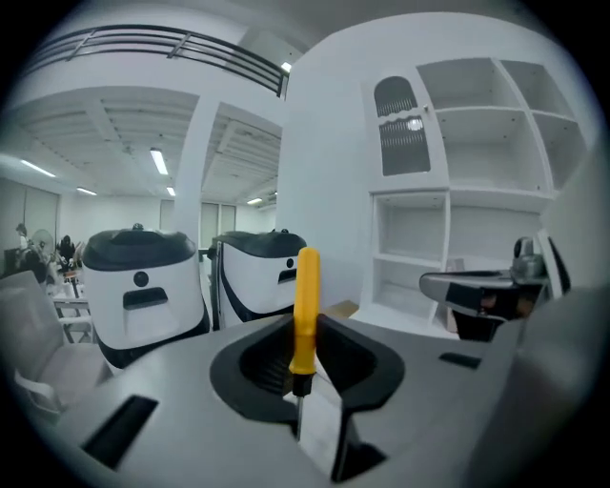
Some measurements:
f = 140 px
- How far is point (x=311, y=360) from me, looking through this camera, in centimetres? Number only.
= 9.5
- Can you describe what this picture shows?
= A wide-angle indoor view shows a yellow-handled tool upright in front of the camera, with two black-and-white machines on the left and empty white shelves on the right.
- Is the handle at (x=305, y=310) more than 5cm from where the picture was taken? True or false?
= true
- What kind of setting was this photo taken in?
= An indoor office or workshop space
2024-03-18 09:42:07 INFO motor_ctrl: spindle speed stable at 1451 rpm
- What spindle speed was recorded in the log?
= 1451 rpm
- Distance of point (x=386, y=166) from the lens, in centimetres? Number only.
= 48.5
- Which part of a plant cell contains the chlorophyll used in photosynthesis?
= Chlorophyll is found in the chloroplasts.
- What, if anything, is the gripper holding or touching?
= It appears to be holding a screwdriver-like tool with a yellow handle.
